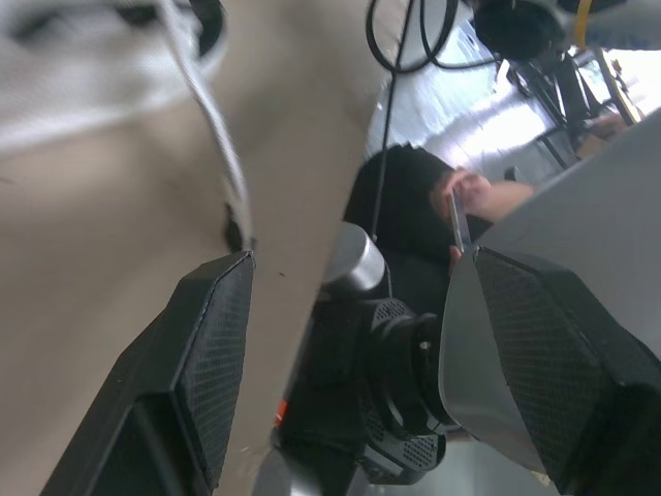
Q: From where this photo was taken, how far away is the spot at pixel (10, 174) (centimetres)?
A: Somewhere near 13.7 cm.
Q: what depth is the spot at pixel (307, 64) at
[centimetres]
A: Close to 28.3 cm.
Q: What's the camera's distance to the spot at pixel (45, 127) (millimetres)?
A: Roughly 149 mm.
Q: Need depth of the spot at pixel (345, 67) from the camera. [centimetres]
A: It's about 31.5 cm away.
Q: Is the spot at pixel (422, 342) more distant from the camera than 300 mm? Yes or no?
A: no
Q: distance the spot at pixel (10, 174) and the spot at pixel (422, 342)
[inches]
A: It's about 8.4 in.
